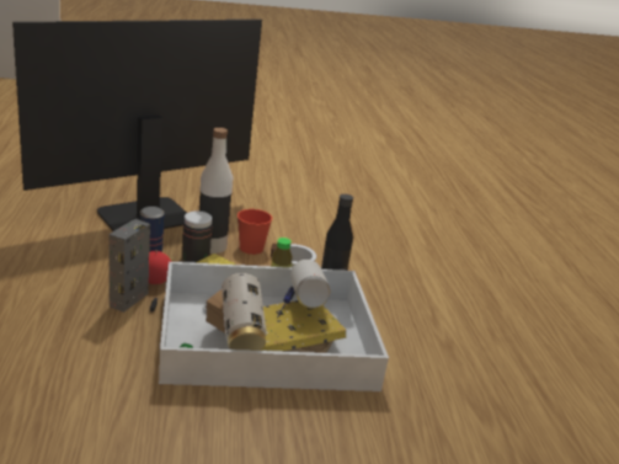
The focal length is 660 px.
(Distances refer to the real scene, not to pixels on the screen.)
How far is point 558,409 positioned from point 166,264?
2.652ft

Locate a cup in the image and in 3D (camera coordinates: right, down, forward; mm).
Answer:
[254,233], at (-134, 3, 1575)

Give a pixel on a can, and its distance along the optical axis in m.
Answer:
[309, 283], 1.274 m

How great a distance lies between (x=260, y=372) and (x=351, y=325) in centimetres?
28.9

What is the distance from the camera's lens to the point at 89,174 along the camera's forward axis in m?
1.559

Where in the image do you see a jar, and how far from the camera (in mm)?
(196, 236), 1489 mm

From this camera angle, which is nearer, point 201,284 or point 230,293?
point 230,293

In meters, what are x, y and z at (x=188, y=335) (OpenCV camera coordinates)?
(-0.237, 0.202, 1.280)

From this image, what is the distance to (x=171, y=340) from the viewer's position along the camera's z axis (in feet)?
4.128

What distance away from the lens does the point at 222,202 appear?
5.033 feet

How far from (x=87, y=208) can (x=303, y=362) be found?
84.7cm

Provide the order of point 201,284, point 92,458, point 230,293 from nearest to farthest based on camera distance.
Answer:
point 92,458 < point 230,293 < point 201,284

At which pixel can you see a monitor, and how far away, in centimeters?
(132, 102), 154.7 centimeters

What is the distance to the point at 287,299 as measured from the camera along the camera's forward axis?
1347 millimetres

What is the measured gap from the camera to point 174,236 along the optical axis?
5.372 ft

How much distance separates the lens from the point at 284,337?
1247mm

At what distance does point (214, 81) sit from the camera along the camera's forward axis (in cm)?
166.0

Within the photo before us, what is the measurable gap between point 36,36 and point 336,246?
2.572ft

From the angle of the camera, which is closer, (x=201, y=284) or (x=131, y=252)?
(x=131, y=252)

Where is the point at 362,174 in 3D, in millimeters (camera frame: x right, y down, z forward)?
(170, -190, 2196)

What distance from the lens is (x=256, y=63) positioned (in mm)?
1712
